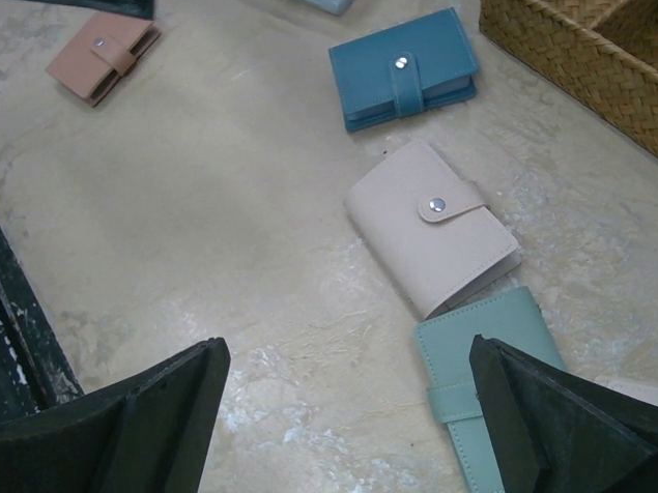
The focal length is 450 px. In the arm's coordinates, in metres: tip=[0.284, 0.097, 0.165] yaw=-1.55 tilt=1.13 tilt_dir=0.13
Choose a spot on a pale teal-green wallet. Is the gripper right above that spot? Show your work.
Pale teal-green wallet: pixel (504, 317)
Spot straight below the gripper: (407, 394)
Error right in the image ≈ 0.063 m
Error up in the image ≈ 0.041 m
Image right, in the arm's axes = (cos(yaw), sin(yaw)) = (cos(-1.55), sin(-1.55)) = (0.021, -1.000)
Image up, in the arm's axes = (-sin(yaw), cos(yaw)) = (1.000, 0.021)
Move = error right · image right + error up · image up = 0.063 · (0.021, -1.000) + 0.041 · (1.000, 0.021) = (0.042, -0.062) m
Target = tip + move = (0.284, 0.097) + (0.042, -0.062) = (0.326, 0.035) m
Distance to move = √(0.042² + (-0.062)²) = 0.075 m
Lined up (within 0.02 m)? 0.075 ≥ 0.02, so no
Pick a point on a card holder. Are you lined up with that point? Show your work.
Card holder: pixel (101, 53)
Spot straight below the gripper: (407, 394)
Error right in the image ≈ -0.273 m
Error up in the image ≈ 0.320 m
Image right, in the arm's axes = (cos(yaw), sin(yaw)) = (cos(-1.55), sin(-1.55)) = (0.021, -1.000)
Image up, in the arm's axes = (-sin(yaw), cos(yaw)) = (1.000, 0.021)
Move = error right · image right + error up · image up = -0.273 · (0.021, -1.000) + 0.320 · (1.000, 0.021) = (0.314, 0.280) m
Target = tip + move = (0.284, 0.097) + (0.314, 0.280) = (0.598, 0.377) m
Distance to move = √(0.314² + 0.280²) = 0.421 m
Lined up (within 0.02 m)? 0.421 ≥ 0.02, so no
